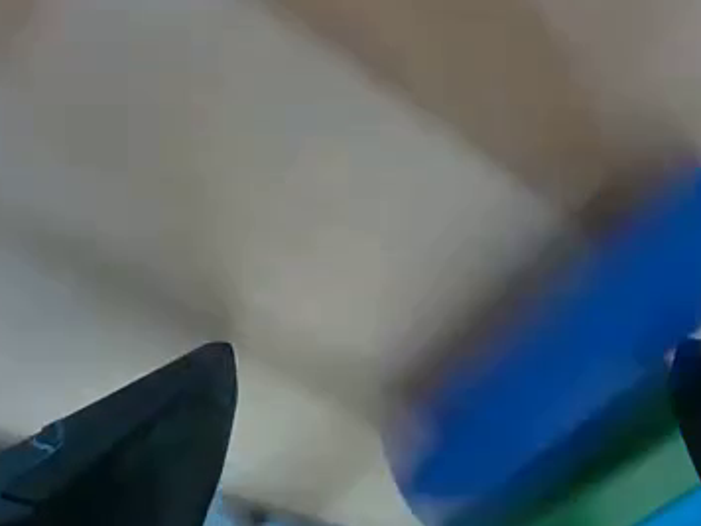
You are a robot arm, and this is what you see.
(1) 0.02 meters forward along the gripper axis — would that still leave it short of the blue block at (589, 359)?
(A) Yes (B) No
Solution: B
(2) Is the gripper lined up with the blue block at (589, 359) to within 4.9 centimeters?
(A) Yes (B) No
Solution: A
